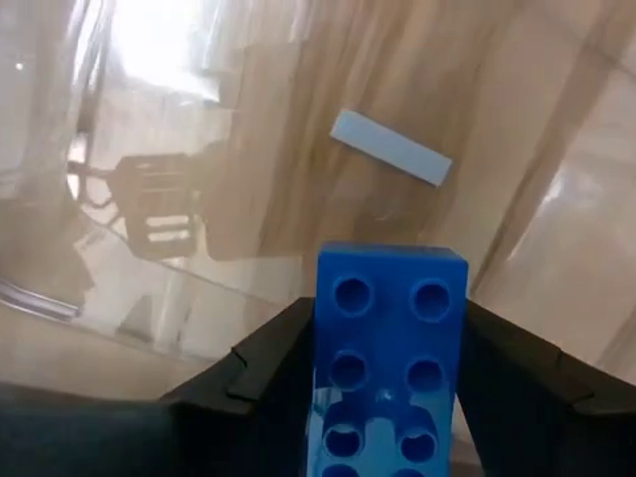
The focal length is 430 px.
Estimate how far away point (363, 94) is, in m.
0.125
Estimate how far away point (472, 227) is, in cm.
14.5
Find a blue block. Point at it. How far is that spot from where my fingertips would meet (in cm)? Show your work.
Where the fingertips would meet: pixel (376, 317), depth ≈ 11.0 cm
Blue block: pixel (390, 300), depth ≈ 9.1 cm
Forward = object depth − fingertip depth = 9.1 − 11.0 = -1.9 cm
Right of the fingertips ≈ 0.1 cm
Down from the fingertips ≈ -0.7 cm
Straight-line distance = √(forward² + right² + down²) = √((-1.9)² + 0.1² + (-0.7)²) = 2.0 cm
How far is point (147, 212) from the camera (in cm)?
12.9
